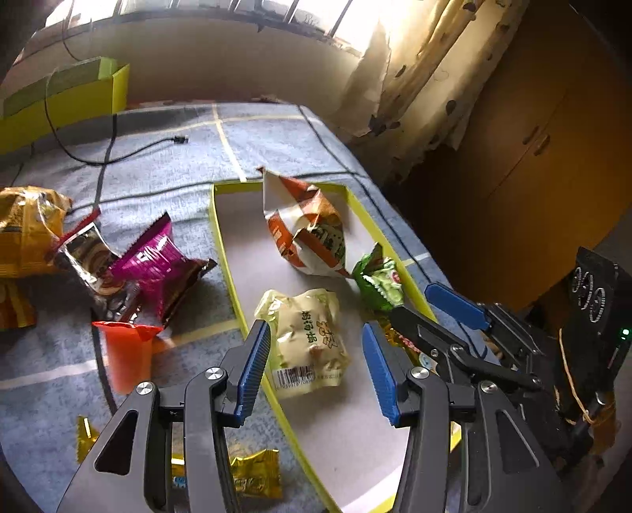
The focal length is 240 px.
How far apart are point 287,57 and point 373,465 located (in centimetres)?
74.1

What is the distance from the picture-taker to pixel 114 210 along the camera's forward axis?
0.550ft

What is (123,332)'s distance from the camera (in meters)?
0.097

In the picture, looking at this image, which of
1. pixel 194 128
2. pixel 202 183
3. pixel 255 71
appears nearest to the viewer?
pixel 202 183

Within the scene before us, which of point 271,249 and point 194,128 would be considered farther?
point 194,128

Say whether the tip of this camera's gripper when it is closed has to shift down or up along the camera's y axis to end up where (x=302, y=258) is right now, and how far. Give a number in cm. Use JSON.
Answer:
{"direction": "up", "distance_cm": 3.9}

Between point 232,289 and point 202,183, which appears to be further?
point 202,183

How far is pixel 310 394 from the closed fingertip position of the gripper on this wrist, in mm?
59

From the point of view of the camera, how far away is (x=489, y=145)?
2.021 ft

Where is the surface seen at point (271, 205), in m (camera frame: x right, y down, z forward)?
(-0.034, -0.048, 0.189)

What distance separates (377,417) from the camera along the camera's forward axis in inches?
6.22

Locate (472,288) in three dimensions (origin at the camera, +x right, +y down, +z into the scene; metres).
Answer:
(0.612, 0.090, 0.796)

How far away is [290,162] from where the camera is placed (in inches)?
12.17

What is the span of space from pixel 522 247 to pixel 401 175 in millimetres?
544

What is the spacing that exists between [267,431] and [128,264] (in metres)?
0.147

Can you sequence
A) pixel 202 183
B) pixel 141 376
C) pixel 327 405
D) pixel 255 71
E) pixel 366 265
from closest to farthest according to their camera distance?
pixel 141 376
pixel 327 405
pixel 366 265
pixel 202 183
pixel 255 71

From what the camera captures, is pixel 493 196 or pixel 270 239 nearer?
pixel 270 239

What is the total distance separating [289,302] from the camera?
166 mm

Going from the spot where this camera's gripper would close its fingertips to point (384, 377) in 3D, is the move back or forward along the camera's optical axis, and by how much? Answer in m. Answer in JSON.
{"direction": "back", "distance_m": 0.052}

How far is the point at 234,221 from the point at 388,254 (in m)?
0.149

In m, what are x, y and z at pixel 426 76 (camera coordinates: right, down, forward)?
(0.309, -0.523, 0.466)

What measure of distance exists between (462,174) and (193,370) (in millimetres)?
960

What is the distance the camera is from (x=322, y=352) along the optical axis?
0.498ft

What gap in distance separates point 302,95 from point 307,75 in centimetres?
6.2

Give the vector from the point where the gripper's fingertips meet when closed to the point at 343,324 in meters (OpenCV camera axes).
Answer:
(0.024, 0.014, 0.065)

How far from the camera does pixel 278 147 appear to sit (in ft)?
1.057

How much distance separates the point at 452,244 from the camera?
837 millimetres
